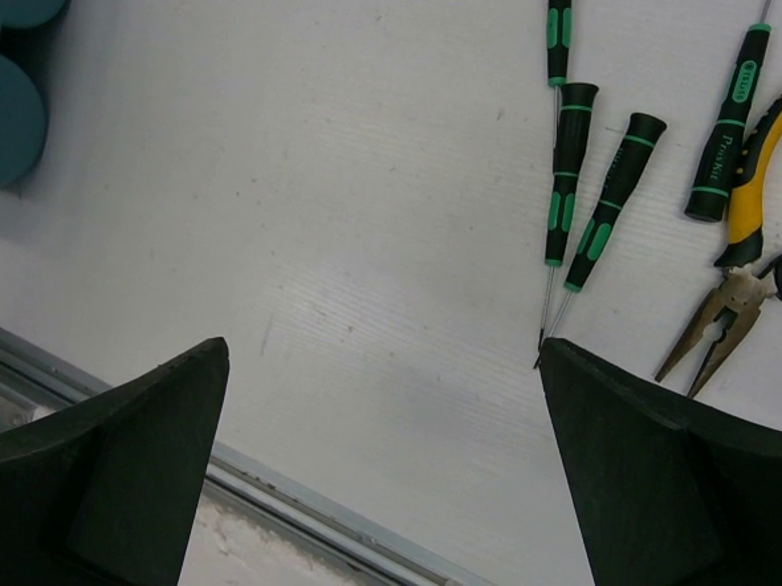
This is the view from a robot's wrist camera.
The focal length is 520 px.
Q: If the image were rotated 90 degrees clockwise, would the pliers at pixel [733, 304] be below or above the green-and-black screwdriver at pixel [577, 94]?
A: below
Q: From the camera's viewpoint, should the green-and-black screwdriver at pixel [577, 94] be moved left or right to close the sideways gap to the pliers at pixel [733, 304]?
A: right
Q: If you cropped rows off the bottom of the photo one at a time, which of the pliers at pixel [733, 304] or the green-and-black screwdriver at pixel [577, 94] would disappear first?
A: the pliers
